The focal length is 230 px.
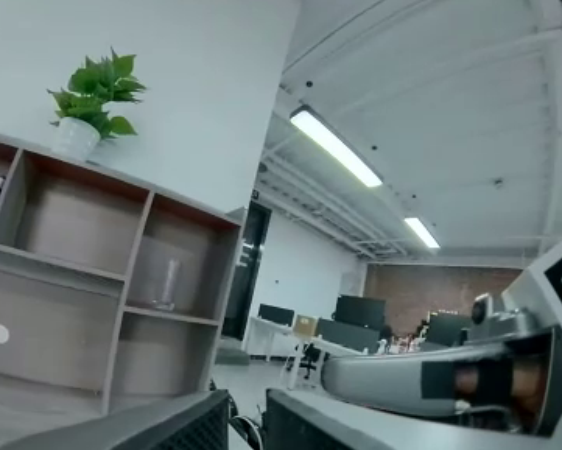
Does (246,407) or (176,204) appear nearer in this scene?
(176,204)

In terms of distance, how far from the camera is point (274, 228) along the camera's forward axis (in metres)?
4.188

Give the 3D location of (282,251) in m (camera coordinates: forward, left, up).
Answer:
(4.213, -0.032, -0.469)

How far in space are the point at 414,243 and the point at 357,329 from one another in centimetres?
308.5

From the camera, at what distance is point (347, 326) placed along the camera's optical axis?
2.377 m

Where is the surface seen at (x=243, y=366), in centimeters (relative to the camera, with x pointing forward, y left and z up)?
(306.8, 53.0, -211.5)

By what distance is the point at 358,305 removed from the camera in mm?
2493

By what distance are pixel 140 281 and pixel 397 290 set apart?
5487mm

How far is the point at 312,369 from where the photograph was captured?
135.43 inches

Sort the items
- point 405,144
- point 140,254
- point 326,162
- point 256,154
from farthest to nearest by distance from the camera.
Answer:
point 326,162
point 405,144
point 256,154
point 140,254

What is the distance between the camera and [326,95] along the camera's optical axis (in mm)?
2096

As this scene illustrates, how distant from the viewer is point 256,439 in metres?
0.878

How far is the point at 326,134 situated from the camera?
1.906 m

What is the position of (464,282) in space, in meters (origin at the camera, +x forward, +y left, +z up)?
(4.054, -3.672, -0.956)

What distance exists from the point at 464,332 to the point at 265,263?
312.9 centimetres

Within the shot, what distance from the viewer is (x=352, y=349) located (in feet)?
7.199

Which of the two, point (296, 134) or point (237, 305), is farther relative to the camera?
point (237, 305)

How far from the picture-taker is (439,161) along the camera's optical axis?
2.458 meters

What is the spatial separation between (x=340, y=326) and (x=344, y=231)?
8.636 feet

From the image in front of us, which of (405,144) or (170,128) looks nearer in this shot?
(170,128)

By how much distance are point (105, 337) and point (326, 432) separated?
2.167 feet

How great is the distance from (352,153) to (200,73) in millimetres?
1570

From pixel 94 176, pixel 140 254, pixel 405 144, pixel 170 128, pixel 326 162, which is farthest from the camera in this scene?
pixel 326 162
